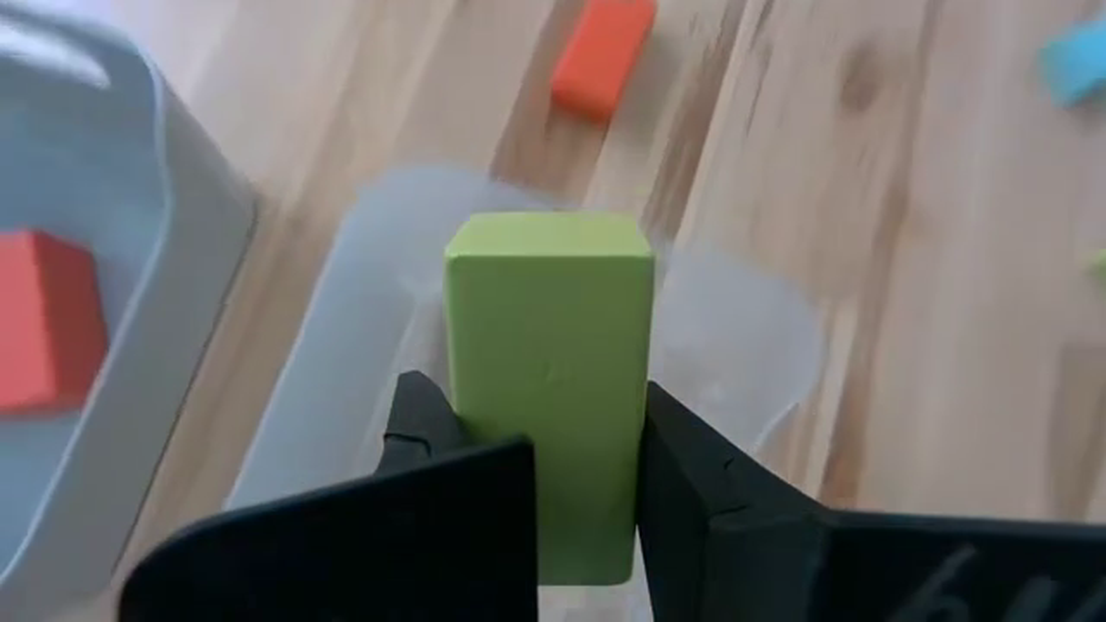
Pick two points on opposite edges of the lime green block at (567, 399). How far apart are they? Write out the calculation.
True size ≈ 2.8 cm
Endpoints: (453, 399), (643, 399)
Apparent size = 643 − 453 = 190 px
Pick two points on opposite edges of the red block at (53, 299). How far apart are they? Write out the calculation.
True size ≈ 6.4 cm
Endpoints: (53, 237), (53, 410)
Apparent size = 410 − 237 = 173 px
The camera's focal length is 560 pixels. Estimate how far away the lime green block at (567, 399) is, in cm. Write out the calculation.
Distance from the camera = focal length × true size / apparent size = 560 × 2.8 / 190 = 8.3 cm
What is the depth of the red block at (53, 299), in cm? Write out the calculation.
Distance from the camera = focal length × true size / apparent size = 560 × 6.4 / 173 = 20.7 cm
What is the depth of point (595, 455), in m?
0.087
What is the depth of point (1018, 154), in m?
0.255
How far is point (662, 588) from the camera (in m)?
0.080
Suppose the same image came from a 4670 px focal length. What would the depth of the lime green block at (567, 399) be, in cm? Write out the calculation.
Distance from the camera = focal length × true size / apparent size = 4670 × 2.8 / 190 = 68.8 cm
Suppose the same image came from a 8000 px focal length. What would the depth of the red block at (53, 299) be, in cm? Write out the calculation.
Distance from the camera = focal length × true size / apparent size = 8000 × 6.4 / 173 = 296.0 cm
